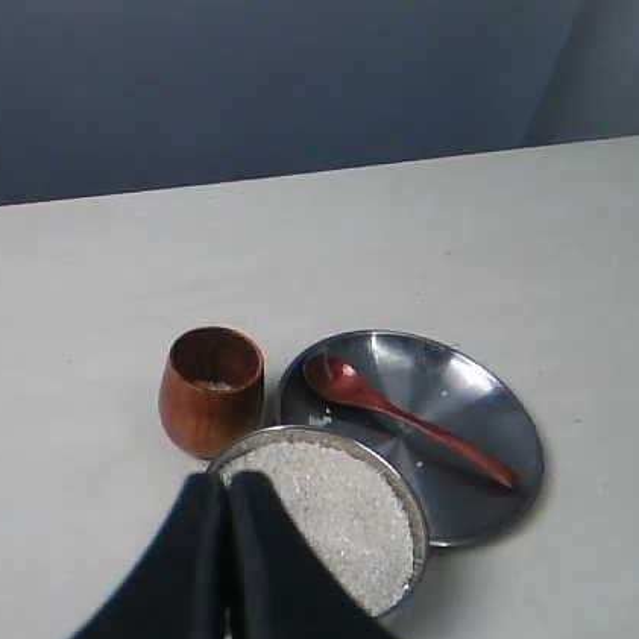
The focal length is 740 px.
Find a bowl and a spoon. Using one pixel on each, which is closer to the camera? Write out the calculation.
Bowl: at (413, 521), depth: about 45.4 cm
Spoon: at (463, 450), depth: about 56.1 cm
Compare the depths: 45.4 < 56.1
Answer: bowl
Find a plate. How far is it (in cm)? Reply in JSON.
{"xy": [494, 486], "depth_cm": 54.8}
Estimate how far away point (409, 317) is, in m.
0.690
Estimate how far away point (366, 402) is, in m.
0.585
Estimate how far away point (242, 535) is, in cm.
9.4
